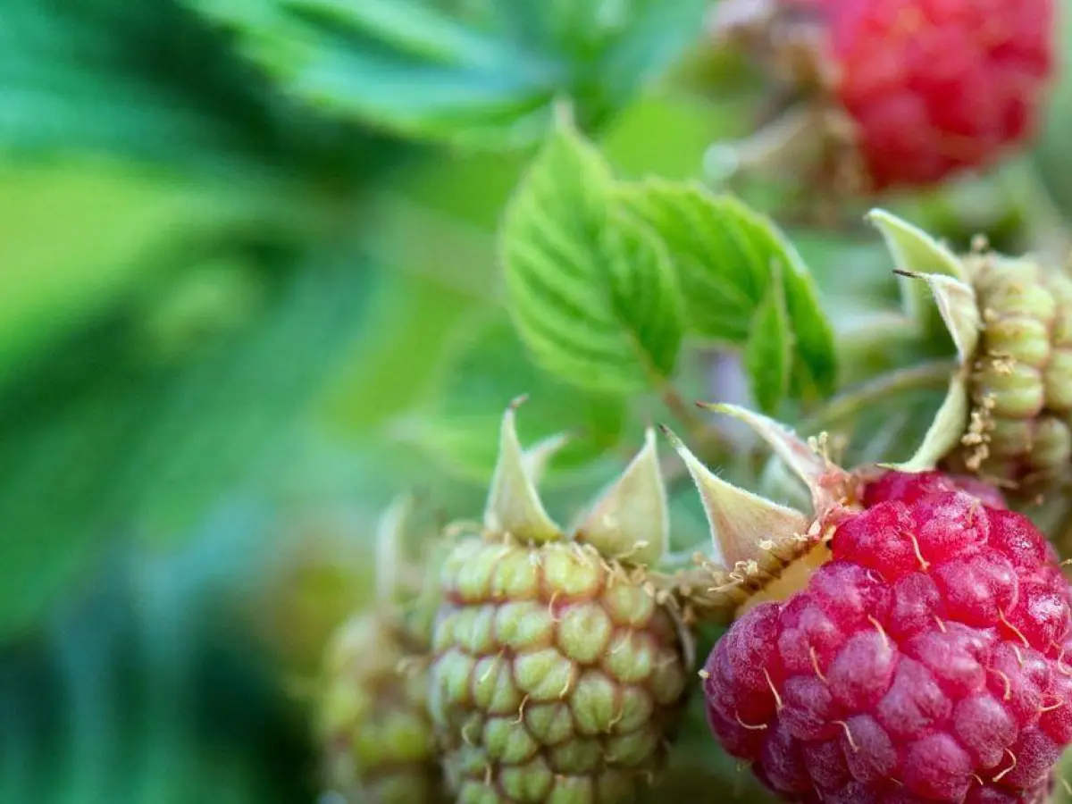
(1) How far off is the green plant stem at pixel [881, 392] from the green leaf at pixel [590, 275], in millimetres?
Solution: 19 mm
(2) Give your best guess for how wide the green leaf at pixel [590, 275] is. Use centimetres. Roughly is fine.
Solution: 1 cm
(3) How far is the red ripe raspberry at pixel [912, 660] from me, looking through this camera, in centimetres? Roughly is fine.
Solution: 10 cm
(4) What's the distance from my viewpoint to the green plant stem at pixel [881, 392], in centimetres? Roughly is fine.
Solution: 11 cm
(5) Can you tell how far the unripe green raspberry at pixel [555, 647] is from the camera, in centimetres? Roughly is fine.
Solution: 11 cm
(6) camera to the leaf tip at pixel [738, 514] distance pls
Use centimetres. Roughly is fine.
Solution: 10 cm
